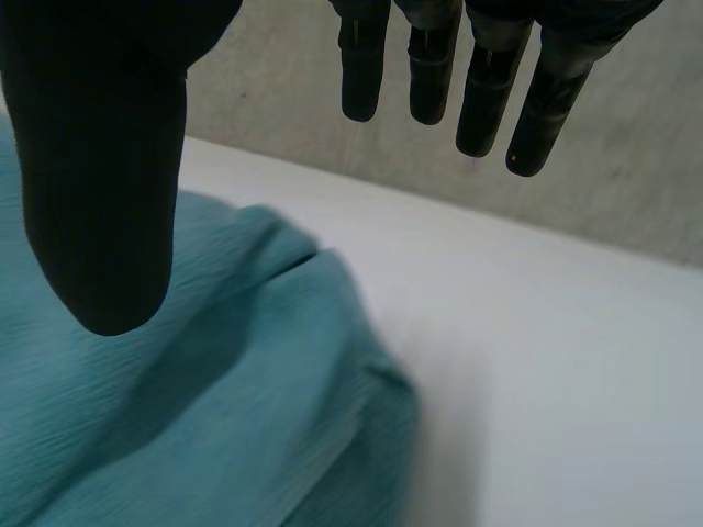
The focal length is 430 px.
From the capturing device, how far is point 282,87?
747 millimetres

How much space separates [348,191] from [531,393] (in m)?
0.434

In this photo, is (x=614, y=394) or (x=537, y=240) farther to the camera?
(x=537, y=240)

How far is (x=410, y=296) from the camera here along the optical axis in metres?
0.481

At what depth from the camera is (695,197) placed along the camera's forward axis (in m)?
0.600

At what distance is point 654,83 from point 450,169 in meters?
0.288

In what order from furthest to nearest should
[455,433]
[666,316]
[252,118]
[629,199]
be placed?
[252,118] → [629,199] → [666,316] → [455,433]

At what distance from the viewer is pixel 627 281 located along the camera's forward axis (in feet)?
1.863

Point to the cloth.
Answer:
(186, 407)

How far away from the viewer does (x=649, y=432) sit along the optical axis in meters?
0.356

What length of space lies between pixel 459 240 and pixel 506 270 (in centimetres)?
8.1

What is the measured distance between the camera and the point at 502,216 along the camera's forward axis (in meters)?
0.701

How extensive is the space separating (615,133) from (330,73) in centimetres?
44.0

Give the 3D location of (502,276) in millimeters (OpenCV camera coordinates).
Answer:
(194, 20, 541)

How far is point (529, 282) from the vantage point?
0.535 metres

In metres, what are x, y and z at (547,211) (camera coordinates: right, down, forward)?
(0.313, -0.076, 0.675)

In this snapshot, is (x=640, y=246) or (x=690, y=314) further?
(x=640, y=246)

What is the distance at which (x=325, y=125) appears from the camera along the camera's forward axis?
748mm
